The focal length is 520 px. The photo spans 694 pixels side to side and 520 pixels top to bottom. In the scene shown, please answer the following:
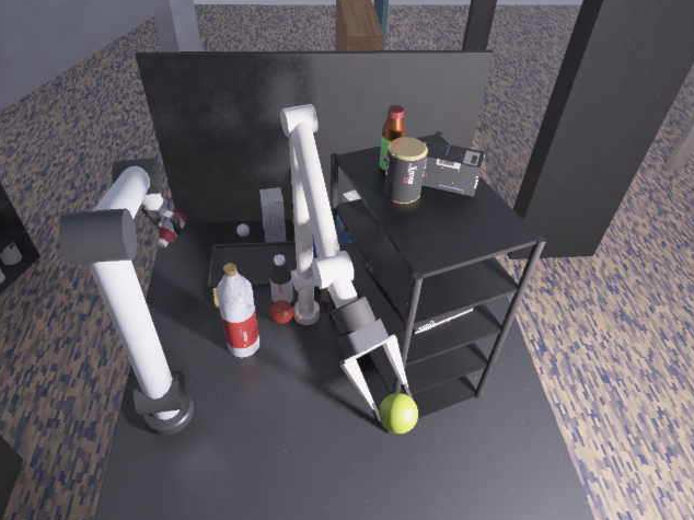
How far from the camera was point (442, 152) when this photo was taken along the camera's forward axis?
3.432 feet

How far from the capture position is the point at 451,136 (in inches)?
75.22

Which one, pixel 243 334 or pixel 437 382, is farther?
pixel 243 334

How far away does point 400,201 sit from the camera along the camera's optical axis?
3.390 ft

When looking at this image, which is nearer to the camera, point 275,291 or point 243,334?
point 243,334

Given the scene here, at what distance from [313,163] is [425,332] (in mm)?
444

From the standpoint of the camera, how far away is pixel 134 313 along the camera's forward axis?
1.015 meters

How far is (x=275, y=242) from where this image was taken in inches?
68.89

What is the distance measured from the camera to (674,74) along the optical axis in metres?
2.136

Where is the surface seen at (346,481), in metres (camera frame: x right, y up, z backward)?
(-0.001, -0.513, -1.217)

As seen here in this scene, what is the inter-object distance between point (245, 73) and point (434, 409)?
3.833 feet

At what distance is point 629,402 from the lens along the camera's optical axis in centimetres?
226.5

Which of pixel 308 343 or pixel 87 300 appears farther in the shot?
pixel 87 300

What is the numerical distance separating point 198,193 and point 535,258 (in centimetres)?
137.7

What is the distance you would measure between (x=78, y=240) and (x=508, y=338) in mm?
1150

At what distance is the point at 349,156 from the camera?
45.25 inches

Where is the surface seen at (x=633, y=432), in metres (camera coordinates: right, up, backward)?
(1.182, -0.714, -2.166)
